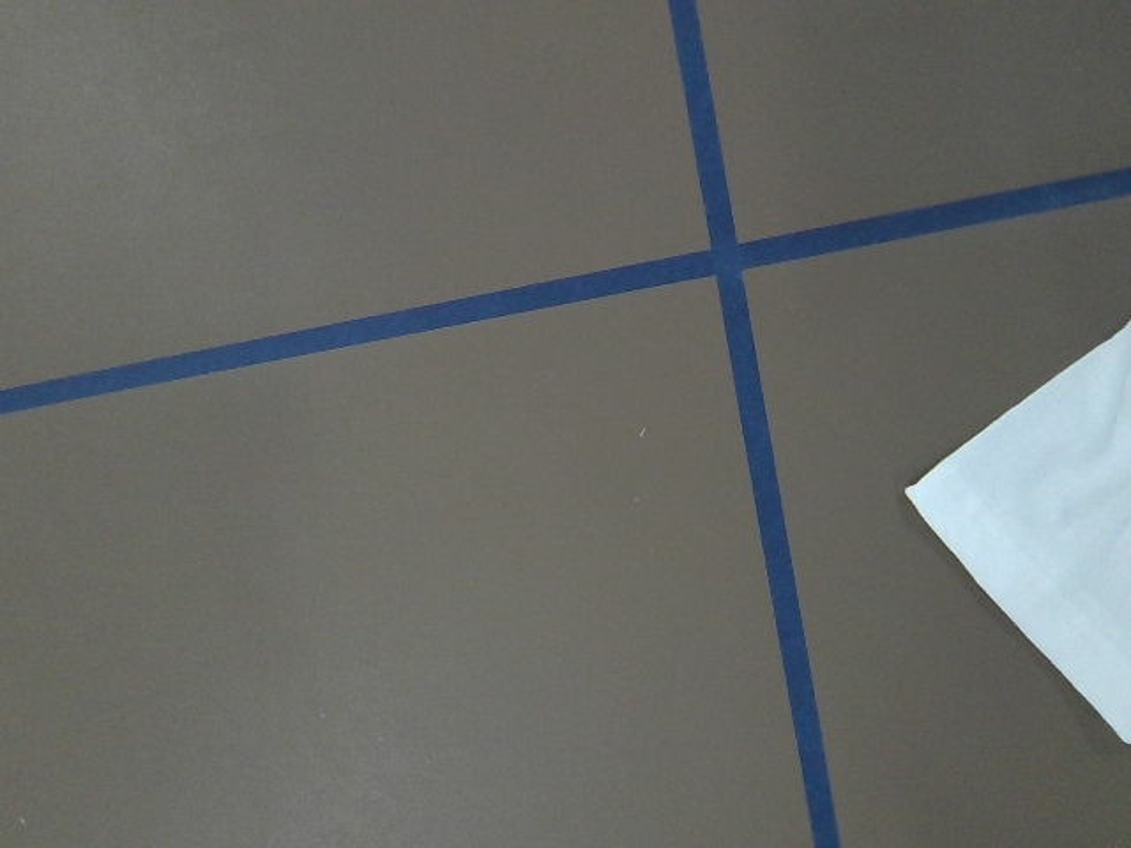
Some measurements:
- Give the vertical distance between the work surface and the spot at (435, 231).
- 0 millimetres.
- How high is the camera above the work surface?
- 314 millimetres.
